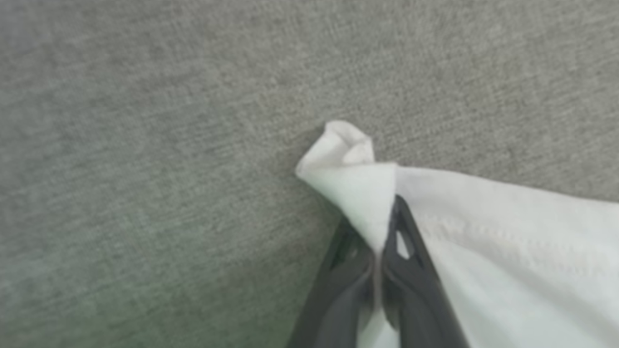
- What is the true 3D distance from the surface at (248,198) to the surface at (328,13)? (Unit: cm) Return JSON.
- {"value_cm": 3.9}
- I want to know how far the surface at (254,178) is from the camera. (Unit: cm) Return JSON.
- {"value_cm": 7.8}
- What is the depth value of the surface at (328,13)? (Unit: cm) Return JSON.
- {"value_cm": 7.8}
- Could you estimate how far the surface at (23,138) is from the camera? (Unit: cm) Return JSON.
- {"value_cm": 7.4}
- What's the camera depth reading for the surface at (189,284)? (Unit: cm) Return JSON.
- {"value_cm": 7.8}
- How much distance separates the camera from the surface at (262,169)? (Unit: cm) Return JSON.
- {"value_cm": 7.8}
